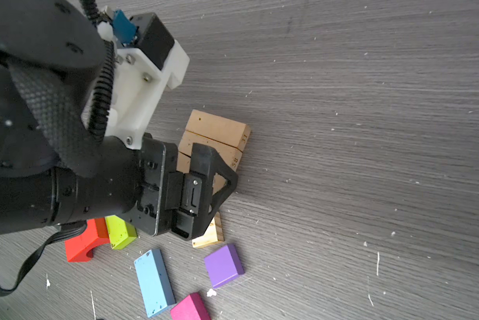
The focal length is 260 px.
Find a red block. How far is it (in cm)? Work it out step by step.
Position in the image: (79, 246)
Edge pixels: (67, 258), (106, 225)
Size in the image = √((106 - 67)² + (258 - 225)²) = 51 px
True size ≈ 6.5 cm
Distance from the camera = focal length · true size / size in the image = 260 · 6.5 / 51 = 33.1 cm
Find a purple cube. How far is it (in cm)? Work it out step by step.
Position in the image: (222, 262)
Edge pixels: (207, 271), (239, 259)
Size in the image = √((239 - 207)² + (271 - 259)²) = 34 px
True size ≈ 3.3 cm
Distance from the camera = focal length · true size / size in the image = 260 · 3.3 / 34 = 25.2 cm
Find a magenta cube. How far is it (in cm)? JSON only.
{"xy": [191, 316], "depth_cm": 25.1}
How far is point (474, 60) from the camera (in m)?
0.202
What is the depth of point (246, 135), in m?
0.274
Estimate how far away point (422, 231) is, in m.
0.195
